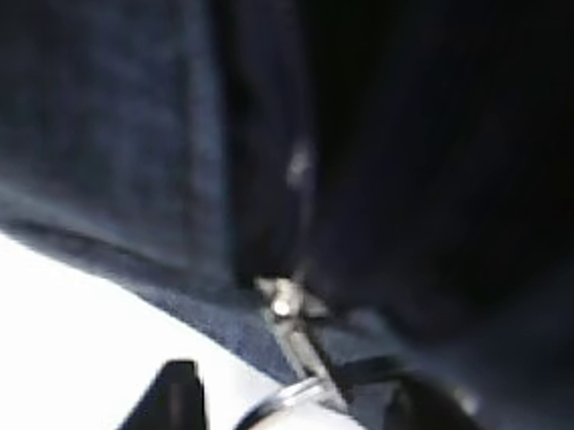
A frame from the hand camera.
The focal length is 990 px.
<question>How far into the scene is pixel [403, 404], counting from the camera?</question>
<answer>103 mm</answer>
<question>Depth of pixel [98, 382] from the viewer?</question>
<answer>187 mm</answer>
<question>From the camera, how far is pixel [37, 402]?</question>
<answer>188 mm</answer>
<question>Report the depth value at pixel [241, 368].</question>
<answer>184 mm</answer>
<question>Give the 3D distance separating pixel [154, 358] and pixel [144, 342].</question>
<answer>4 mm</answer>
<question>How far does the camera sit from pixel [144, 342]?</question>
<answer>188 mm</answer>
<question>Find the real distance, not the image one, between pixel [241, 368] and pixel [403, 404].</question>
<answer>85 mm</answer>
